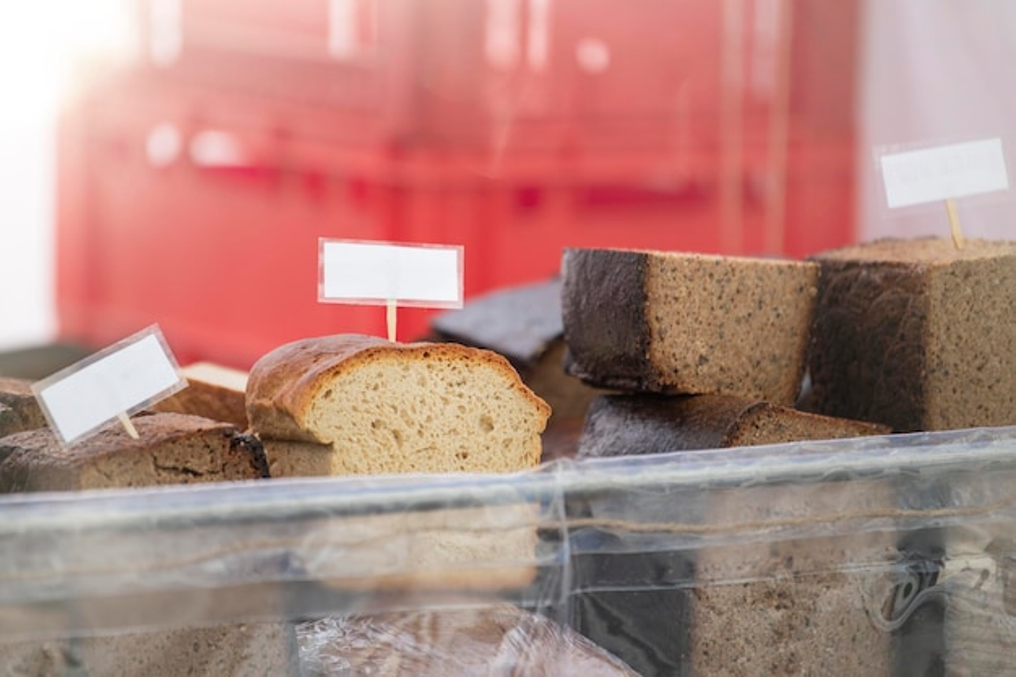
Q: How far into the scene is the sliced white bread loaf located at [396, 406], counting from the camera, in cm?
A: Maybe 98.3 cm.
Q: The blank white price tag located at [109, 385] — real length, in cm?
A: 7.2 cm, roughly.
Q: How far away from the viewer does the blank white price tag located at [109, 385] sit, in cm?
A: I'd estimate 92.0 cm.
